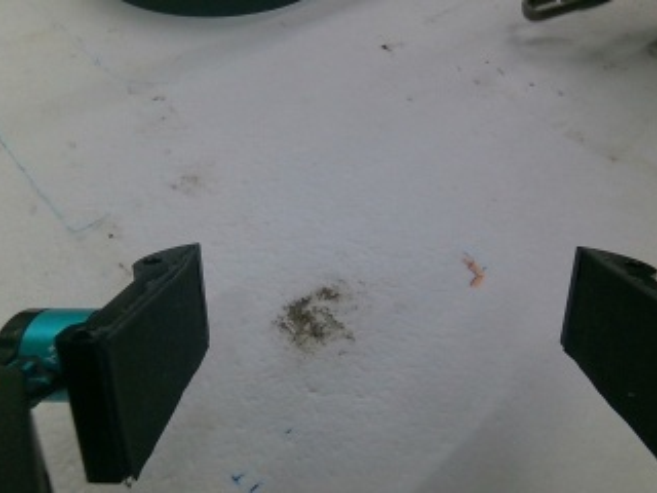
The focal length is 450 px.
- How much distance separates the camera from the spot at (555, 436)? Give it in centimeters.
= 12.0
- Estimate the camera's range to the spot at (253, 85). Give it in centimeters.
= 20.8
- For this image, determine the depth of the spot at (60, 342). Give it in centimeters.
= 6.2
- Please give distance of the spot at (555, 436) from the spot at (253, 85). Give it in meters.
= 0.182
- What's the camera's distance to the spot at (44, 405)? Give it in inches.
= 4.1
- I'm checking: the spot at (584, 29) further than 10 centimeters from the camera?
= Yes.
